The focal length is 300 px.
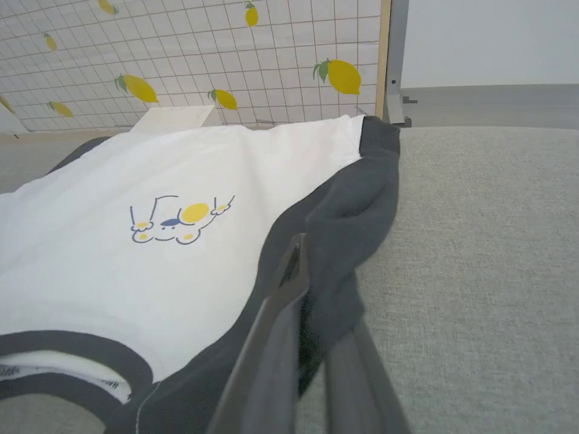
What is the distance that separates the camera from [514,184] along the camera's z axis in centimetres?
23.6

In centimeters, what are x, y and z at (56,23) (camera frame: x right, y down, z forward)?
(-61.6, -51.2, 76.8)

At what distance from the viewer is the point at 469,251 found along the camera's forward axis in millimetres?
198

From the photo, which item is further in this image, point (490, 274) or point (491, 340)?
point (490, 274)

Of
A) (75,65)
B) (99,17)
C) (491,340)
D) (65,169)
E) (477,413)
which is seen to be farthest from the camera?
(75,65)

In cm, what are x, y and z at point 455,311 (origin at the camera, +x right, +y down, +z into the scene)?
(9.9, 5.7, 17.3)

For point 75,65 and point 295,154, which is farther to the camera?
point 75,65

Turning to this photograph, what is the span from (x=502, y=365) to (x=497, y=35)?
90.9 cm

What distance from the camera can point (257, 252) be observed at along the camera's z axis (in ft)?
0.701

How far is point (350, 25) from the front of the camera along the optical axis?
647mm

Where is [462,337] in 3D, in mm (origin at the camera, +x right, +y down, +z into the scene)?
(98, 68, 163)

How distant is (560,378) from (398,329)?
0.273 feet

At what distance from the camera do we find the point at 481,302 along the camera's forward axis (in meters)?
0.174

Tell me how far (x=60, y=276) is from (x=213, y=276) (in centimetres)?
12.1

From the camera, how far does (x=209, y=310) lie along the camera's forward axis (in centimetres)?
19.2

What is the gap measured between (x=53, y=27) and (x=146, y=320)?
0.982 m

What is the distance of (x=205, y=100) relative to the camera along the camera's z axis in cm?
87.3

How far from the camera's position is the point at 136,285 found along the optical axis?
21.2cm

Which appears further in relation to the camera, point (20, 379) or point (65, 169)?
point (65, 169)

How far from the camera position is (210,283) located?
0.204m

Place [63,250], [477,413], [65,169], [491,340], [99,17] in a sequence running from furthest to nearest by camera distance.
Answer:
[99,17]
[65,169]
[63,250]
[491,340]
[477,413]

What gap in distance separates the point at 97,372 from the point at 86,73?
1003 millimetres

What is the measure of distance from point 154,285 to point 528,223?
27.2 cm
